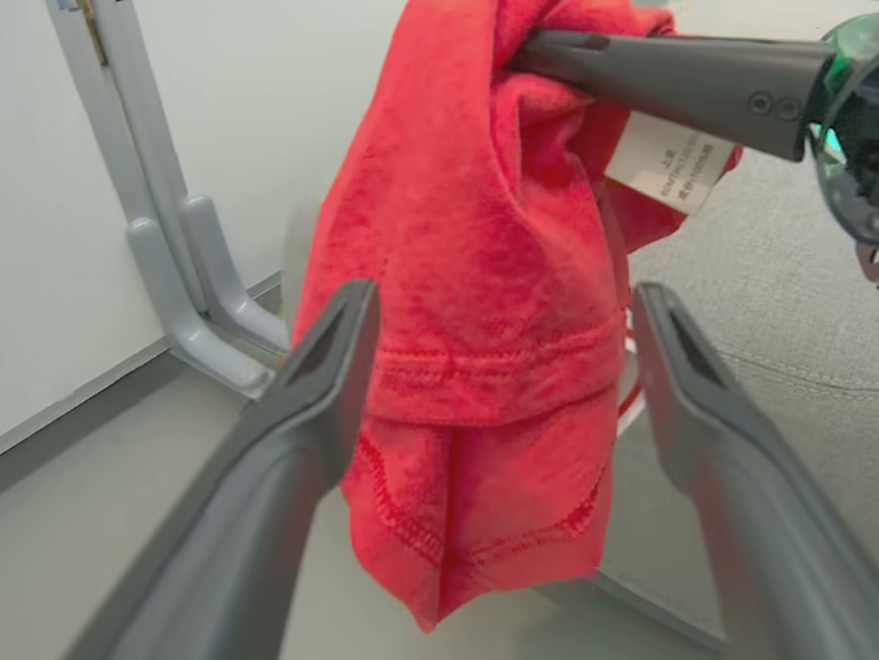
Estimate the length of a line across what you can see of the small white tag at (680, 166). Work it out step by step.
Physical span ~ 2.6 cm
Endpoints: (621, 138), (715, 182)
Span in the image = sqrt((715 - 621)**2 + (182 - 138)**2) = 104 px
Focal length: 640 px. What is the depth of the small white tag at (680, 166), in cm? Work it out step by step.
Depth = focal length * physical span / span in the image = 640 * 2.6 / 104 = 16.0 cm
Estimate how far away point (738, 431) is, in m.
0.078
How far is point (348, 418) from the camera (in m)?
0.090
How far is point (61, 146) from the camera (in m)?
0.633
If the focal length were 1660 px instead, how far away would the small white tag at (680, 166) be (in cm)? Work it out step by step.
Depth = focal length * physical span / span in the image = 1660 * 2.6 / 104 = 41.5 cm
